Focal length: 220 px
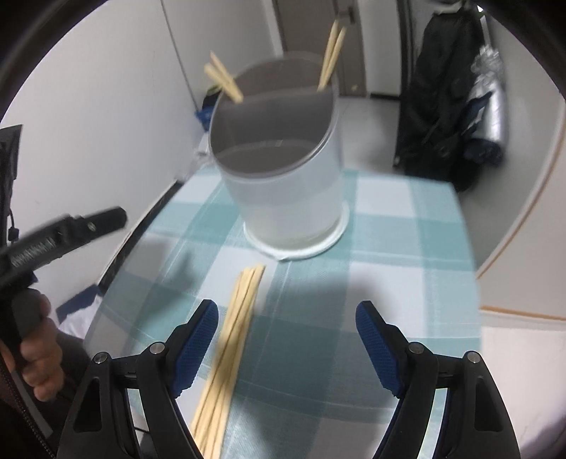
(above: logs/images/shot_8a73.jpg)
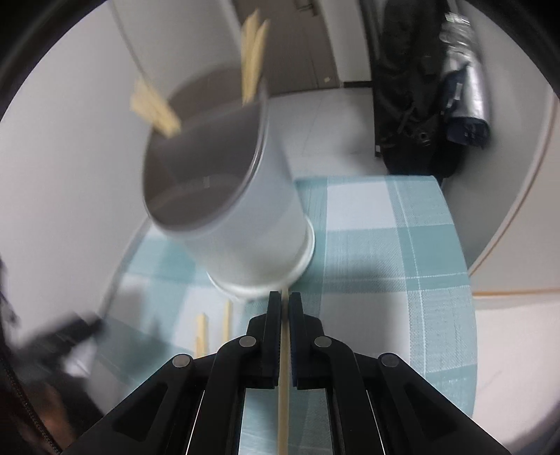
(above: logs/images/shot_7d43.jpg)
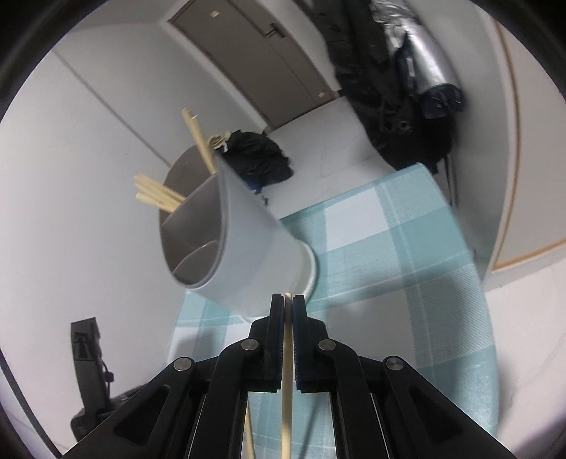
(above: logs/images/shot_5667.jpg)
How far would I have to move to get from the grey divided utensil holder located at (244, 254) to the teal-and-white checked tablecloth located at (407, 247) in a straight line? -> 149 millimeters
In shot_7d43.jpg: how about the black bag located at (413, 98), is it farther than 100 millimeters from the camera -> yes
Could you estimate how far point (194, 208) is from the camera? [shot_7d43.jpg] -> 127 millimeters
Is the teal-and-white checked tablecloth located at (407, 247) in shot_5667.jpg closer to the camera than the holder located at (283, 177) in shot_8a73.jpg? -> no
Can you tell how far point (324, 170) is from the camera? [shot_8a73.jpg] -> 149 millimeters
